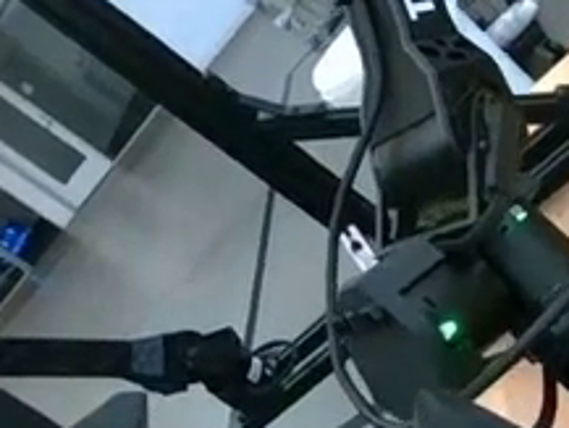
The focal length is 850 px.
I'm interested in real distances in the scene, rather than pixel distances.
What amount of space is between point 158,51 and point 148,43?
0.011m

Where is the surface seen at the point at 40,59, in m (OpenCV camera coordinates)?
(-1.539, -0.965, 5.256)

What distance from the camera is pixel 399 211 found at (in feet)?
1.503

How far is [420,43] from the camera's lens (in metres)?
0.442

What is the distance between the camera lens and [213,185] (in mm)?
5066

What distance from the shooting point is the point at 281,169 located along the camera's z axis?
2.467ft

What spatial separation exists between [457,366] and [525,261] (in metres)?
0.063

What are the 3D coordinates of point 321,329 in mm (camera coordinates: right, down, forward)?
(36, 123, 898)

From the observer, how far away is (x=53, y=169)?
17.454 ft

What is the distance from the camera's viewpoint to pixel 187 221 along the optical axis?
507.7cm

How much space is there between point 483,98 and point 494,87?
0.012 metres

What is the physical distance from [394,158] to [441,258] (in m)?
0.065

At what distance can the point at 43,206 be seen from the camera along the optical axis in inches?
207.01

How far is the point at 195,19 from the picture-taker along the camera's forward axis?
17.570 feet

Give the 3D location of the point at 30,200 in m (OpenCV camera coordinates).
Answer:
(-1.615, -0.082, 5.232)

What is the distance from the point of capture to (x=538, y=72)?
277.1 centimetres
